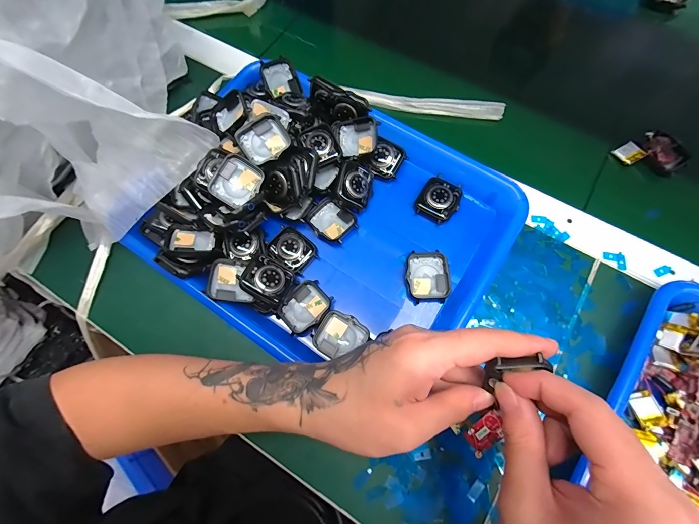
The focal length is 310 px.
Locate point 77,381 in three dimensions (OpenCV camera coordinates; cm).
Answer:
(-20.2, 8.9, 23.3)

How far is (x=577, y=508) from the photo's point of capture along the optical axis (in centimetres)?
13.6

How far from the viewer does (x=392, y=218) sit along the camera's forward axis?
31.6 cm

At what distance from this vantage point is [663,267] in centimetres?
29.2

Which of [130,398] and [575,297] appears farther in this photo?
[575,297]

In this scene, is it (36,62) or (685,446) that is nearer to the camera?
(36,62)

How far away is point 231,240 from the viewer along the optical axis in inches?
11.52

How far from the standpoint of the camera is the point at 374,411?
0.562ft

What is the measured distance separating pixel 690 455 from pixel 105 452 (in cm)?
43.4

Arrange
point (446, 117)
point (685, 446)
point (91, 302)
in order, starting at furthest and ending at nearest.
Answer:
point (446, 117), point (91, 302), point (685, 446)

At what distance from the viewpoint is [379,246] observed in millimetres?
308

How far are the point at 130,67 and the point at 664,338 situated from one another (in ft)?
1.806

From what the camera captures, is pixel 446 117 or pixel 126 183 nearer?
pixel 126 183

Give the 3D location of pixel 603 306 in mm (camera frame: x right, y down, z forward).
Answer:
(231, 40, 285)

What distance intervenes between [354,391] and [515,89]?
107.3 centimetres

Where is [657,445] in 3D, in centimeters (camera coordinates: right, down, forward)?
(23.4, 14.0, 23.9)

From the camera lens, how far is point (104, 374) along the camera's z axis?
0.238 m

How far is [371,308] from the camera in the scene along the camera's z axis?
0.289m

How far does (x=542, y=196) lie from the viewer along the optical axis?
1.041 feet

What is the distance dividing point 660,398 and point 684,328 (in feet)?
0.201

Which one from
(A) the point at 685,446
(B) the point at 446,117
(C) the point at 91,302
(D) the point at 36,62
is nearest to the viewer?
(D) the point at 36,62

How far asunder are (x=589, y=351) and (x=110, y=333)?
0.458 metres

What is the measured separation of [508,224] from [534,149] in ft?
2.992
